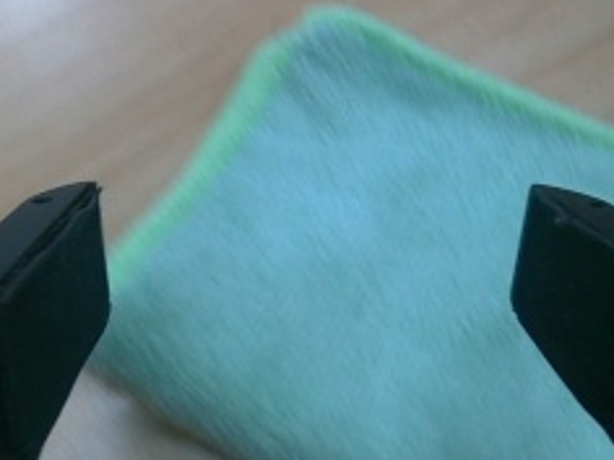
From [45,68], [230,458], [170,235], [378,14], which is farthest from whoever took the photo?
[378,14]

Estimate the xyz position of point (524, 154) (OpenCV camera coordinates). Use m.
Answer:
(0.065, -0.023, 0.172)

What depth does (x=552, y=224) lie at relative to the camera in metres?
0.097

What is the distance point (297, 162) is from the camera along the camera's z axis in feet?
0.537

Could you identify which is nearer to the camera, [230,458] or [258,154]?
[230,458]

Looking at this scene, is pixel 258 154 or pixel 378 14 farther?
pixel 378 14

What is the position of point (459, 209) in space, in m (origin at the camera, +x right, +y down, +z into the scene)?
(0.043, -0.006, 0.161)

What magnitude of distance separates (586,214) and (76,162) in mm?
128

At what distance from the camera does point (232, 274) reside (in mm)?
147

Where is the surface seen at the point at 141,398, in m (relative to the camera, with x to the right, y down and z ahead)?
(-0.039, 0.040, 0.131)

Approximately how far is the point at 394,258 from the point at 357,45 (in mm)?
76

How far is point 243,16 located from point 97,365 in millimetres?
120

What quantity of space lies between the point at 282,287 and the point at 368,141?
2.08 inches

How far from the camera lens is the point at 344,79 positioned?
0.179 metres

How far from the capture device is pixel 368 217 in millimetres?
158

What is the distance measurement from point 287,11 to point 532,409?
5.55 inches

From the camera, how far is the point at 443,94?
0.588 ft

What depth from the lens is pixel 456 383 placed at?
14.0cm

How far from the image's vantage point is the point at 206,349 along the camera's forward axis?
13.7 cm

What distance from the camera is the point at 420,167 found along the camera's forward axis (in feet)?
0.546

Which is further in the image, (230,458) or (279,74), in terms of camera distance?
(279,74)

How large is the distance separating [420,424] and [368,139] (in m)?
0.081

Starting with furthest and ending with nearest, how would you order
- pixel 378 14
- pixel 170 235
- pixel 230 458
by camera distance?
pixel 378 14 > pixel 170 235 > pixel 230 458
